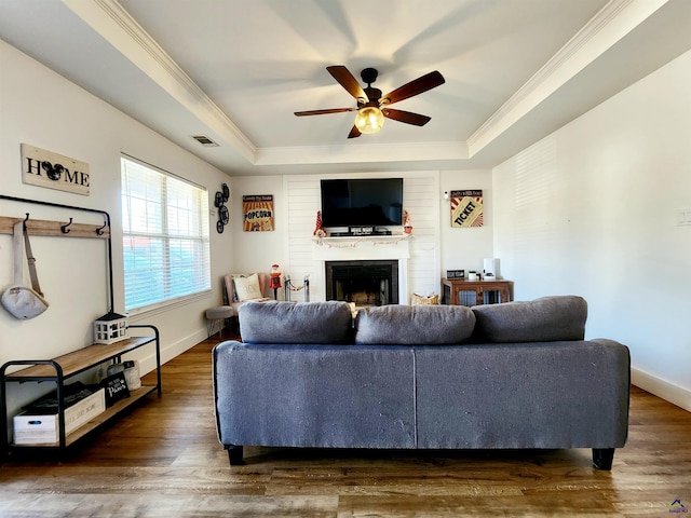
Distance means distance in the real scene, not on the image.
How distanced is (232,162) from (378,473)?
405 cm

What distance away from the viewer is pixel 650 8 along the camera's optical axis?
1759 millimetres

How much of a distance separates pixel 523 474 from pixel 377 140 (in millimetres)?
3756

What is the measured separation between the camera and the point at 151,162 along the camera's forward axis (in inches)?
127

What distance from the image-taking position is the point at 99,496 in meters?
1.52

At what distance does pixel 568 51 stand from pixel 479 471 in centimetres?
287

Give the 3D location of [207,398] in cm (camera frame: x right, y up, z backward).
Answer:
(-110, -112, -255)

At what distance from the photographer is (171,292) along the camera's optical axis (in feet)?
11.7

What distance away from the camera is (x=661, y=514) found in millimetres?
1365

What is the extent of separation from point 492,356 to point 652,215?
2.00 m

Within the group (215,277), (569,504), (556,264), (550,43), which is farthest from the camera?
(215,277)

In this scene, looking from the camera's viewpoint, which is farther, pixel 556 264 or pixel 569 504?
pixel 556 264

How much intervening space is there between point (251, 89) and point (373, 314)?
7.80 feet

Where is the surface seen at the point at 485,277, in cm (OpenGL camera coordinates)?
(211, -29, -481)

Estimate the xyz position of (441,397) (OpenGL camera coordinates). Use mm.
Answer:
(477, -693, -1593)

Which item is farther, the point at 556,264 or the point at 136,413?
the point at 556,264

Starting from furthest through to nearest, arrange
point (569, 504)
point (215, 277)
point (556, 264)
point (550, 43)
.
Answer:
point (215, 277) → point (556, 264) → point (550, 43) → point (569, 504)

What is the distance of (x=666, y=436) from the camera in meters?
1.92

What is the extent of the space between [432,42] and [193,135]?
2479 mm

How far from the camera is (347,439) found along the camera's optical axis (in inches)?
64.4

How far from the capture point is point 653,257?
7.98 ft

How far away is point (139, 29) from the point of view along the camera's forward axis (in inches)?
80.0

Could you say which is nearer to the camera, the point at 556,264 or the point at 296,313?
the point at 296,313
